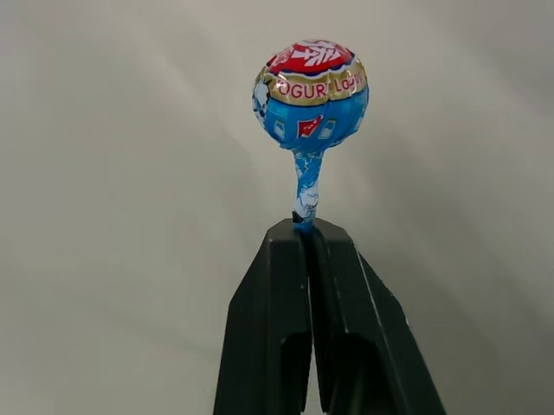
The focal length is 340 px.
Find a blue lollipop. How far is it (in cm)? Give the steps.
Pixel: (310, 95)
Endpoints: (252, 106), (335, 145)
Apparent span = √((335 − 252)² + (145 − 106)²) = 92 px
True span ≈ 2.2 cm
Distance from the camera = focal length × true span ÷ apparent span = 340 × 2.2 ÷ 92 = 8.1 cm
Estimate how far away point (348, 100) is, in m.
0.078
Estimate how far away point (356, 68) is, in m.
0.081
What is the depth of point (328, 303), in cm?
6.4
